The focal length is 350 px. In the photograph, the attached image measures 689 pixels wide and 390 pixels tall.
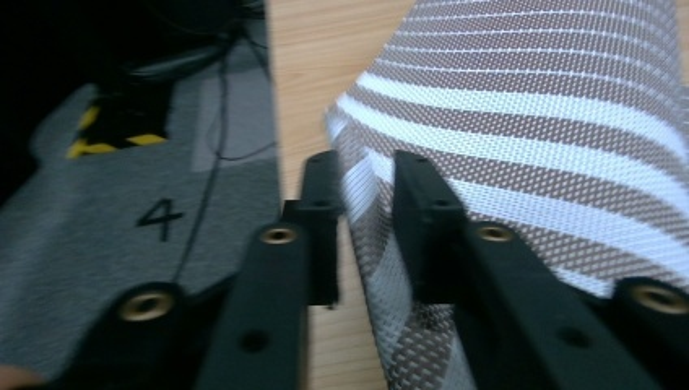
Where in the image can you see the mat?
[528, 122]

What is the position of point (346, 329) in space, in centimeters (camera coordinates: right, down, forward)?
(0.2, 6.5, 16.9)

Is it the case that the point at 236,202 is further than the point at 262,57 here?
No

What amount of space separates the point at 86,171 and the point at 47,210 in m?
0.165

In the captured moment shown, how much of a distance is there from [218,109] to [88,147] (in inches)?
17.94

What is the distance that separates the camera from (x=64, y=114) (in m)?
1.366

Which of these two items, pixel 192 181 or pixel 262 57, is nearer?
pixel 192 181

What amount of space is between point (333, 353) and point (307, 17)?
1.002 ft

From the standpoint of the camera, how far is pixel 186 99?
4.448 feet

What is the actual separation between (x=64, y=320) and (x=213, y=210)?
17.95 inches

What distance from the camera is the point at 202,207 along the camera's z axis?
1057 mm

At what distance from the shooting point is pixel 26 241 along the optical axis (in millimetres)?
1038

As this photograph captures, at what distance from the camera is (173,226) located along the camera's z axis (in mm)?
1026

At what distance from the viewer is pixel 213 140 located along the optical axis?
1.216 m

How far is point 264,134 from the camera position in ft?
3.981

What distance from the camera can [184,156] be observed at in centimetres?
118.3

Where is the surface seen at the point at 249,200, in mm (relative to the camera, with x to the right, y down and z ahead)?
(-280, 19, 1056)

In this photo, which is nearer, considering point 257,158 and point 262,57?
point 257,158
